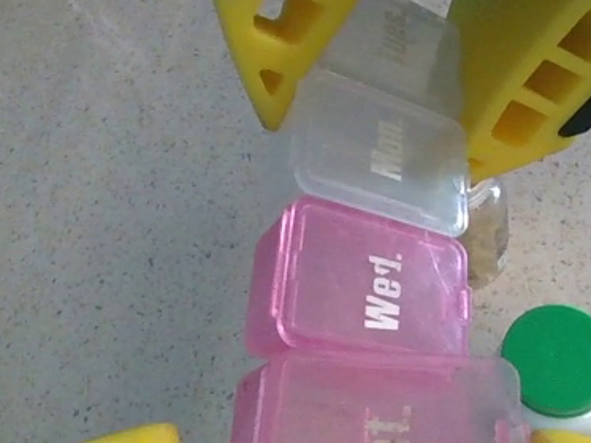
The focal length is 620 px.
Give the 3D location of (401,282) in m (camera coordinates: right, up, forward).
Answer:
(0.019, -0.011, 0.111)

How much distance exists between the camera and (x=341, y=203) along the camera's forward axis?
4.50 inches

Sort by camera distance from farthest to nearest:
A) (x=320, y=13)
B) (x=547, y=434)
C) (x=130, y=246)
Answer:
(x=130, y=246) → (x=320, y=13) → (x=547, y=434)

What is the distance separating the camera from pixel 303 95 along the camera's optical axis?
0.12m

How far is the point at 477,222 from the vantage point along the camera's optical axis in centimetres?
29.5

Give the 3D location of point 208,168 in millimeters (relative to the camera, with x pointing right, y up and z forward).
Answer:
(-64, 39, 465)

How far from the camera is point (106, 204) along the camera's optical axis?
48.0 cm

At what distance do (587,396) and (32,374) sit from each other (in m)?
0.36

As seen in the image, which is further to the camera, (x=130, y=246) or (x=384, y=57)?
(x=130, y=246)

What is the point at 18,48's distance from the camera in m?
0.63

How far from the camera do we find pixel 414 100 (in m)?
0.13

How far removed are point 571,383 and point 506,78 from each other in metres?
0.13

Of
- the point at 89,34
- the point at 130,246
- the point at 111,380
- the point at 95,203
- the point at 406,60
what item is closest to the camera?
the point at 406,60

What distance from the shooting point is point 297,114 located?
0.388 ft

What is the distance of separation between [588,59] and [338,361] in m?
0.08

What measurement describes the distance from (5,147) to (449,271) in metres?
0.53

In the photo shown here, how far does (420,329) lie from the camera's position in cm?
10.9

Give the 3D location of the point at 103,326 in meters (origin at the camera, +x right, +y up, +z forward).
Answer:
(-0.129, -0.071, 0.424)

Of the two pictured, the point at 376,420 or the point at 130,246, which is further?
the point at 130,246

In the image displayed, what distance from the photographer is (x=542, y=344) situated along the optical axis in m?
0.22

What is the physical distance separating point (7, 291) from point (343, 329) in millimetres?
429

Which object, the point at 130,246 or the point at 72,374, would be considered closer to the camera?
the point at 72,374

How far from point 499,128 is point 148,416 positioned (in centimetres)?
31.2
